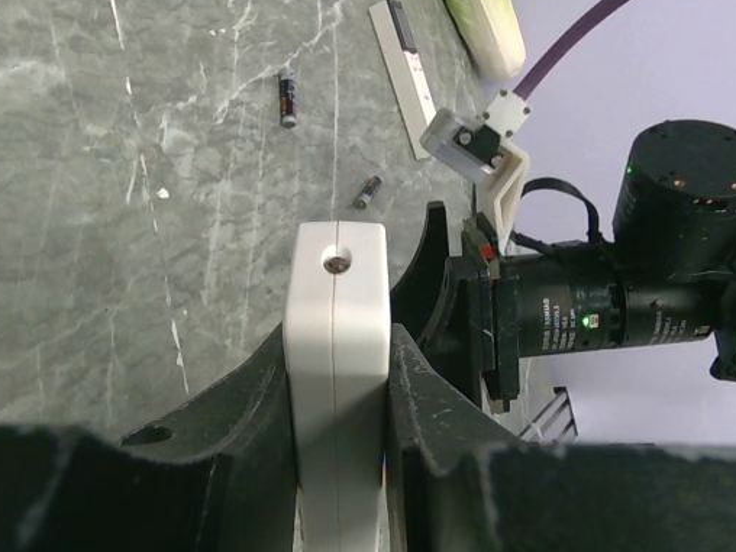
What distance is the battery at pixel (289, 84) from the robot's fingertips? Measure in millimeters. Reply in plain English.
It measures 285 mm.
